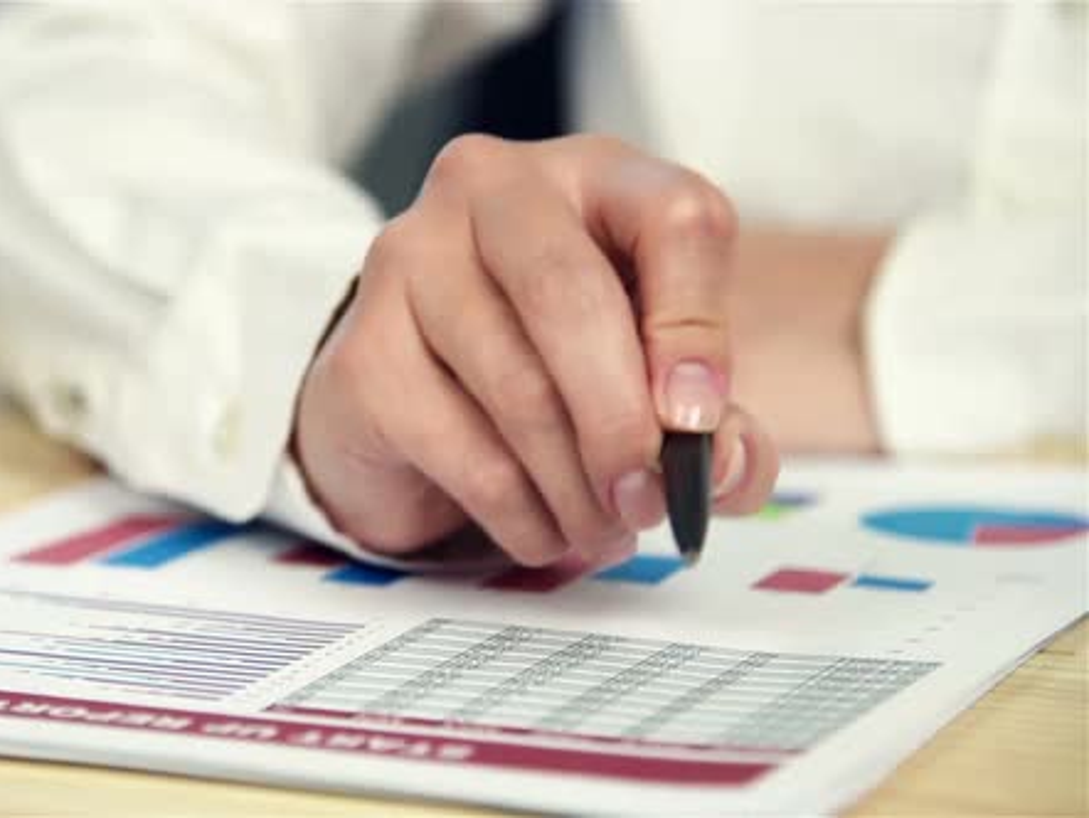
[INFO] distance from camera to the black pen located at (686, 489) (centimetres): 52.2
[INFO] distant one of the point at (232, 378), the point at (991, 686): point at (232, 378)
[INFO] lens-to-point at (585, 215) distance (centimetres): 56.4
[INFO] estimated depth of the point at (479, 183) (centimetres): 57.5
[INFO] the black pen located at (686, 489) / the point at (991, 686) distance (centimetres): 6.6
